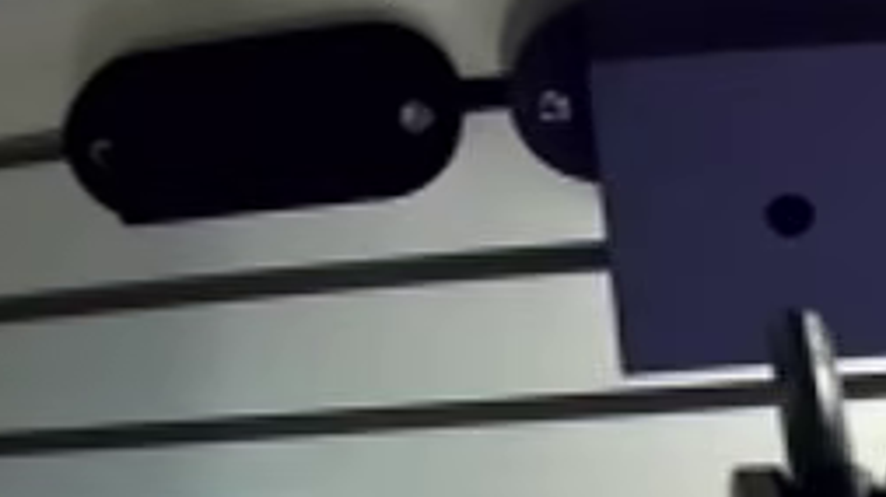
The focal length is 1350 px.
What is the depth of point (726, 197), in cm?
26.5
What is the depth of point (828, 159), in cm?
25.9
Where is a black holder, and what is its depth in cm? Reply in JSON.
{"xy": [260, 117], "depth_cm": 31.4}
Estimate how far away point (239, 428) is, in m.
0.398
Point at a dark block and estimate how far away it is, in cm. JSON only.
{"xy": [786, 138], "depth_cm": 25.6}
